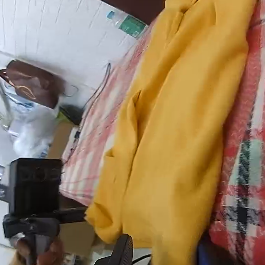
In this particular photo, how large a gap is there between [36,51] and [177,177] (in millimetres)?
1202

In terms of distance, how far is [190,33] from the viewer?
8.10 inches

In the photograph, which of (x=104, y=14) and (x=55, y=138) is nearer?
(x=104, y=14)

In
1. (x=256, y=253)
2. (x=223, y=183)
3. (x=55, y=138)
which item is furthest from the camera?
(x=55, y=138)

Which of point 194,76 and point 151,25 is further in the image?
point 151,25

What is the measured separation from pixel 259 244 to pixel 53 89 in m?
1.343

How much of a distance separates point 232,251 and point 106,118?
468 millimetres

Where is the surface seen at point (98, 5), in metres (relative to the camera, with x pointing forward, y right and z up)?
(0.717, -0.138, 0.477)

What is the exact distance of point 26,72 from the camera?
3.776ft

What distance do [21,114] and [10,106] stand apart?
0.146 m

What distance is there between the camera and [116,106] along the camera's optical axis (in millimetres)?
504

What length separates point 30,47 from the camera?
1.045m

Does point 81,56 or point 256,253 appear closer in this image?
point 256,253

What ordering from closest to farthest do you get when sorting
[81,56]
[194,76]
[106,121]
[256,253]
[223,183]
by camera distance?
[256,253], [223,183], [194,76], [106,121], [81,56]

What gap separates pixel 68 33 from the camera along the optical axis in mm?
897

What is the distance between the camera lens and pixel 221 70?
0.448 ft

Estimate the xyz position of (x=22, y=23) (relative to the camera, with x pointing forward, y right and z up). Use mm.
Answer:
(891, -546, 561)

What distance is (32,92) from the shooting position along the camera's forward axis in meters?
1.290

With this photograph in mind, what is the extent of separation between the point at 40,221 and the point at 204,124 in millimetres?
217

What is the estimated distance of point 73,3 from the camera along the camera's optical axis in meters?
0.733

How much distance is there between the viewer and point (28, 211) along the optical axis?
0.257m

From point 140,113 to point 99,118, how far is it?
1.410 ft

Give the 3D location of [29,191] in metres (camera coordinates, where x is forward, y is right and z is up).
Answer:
(0.264, -0.141, -0.071)
